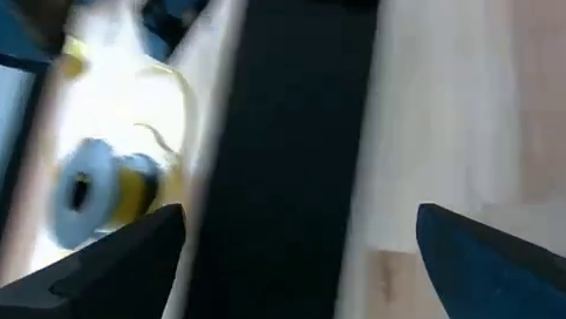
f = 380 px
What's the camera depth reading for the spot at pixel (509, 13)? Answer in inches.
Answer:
around 6.4 in
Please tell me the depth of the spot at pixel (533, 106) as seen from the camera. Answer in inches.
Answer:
around 5.8 in
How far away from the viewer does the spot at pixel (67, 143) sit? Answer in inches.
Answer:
around 12.8 in
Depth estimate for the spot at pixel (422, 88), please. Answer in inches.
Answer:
around 6.8 in
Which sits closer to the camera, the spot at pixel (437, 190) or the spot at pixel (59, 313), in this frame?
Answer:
the spot at pixel (59, 313)
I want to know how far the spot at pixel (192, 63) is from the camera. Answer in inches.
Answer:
around 10.3 in
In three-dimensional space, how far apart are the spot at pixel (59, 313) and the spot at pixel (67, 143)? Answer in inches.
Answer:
around 12.6 in
